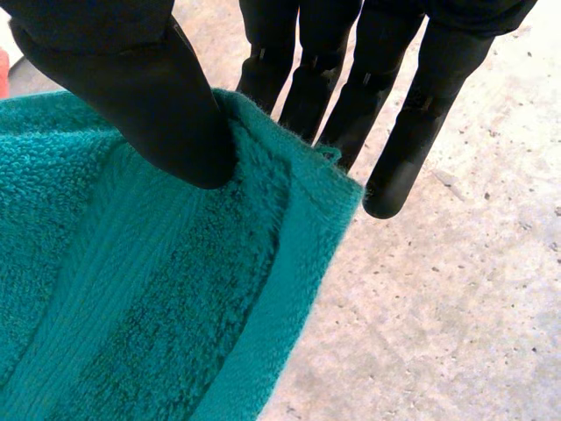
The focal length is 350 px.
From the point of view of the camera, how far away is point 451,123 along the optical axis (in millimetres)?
614

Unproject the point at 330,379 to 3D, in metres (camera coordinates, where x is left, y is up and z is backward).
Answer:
(-0.089, -0.286, -0.572)

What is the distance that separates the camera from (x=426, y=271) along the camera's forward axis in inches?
22.65

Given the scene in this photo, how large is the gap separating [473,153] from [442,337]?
12.45 inches

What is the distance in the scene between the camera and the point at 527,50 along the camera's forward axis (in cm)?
61.2

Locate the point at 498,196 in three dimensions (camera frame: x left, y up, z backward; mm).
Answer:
(-371, 20, -576)

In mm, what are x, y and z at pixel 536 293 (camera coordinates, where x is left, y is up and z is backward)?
(-407, -135, -538)

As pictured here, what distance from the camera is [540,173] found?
0.57 meters

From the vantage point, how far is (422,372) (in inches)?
21.55

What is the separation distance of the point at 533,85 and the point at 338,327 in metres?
0.54

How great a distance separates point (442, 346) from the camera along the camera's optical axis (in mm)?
549

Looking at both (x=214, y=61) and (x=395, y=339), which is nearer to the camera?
(x=395, y=339)

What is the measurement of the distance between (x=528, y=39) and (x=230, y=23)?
0.57 meters

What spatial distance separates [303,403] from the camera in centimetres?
57.3

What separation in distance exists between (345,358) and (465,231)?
0.29 m

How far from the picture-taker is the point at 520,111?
594 mm

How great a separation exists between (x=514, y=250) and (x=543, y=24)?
0.41 meters

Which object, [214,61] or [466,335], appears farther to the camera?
[214,61]

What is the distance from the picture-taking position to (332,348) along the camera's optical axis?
58.0 centimetres

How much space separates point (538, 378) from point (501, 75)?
50.3 cm

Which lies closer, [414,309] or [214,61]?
[414,309]
